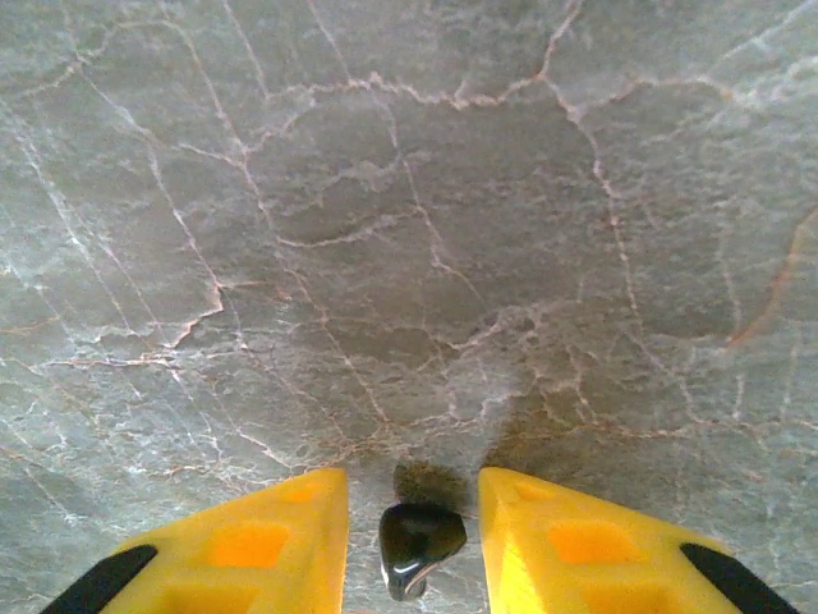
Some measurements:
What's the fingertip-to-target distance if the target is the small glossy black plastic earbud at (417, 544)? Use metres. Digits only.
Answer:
0.010
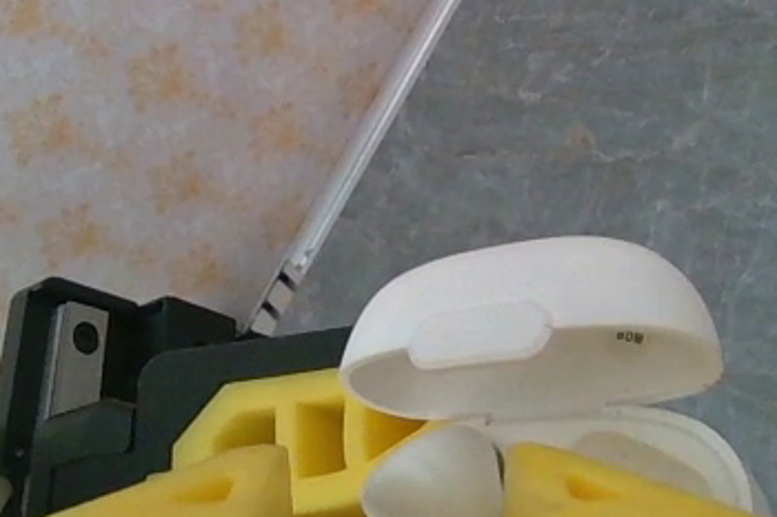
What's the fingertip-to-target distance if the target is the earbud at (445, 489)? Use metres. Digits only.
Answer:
0.012
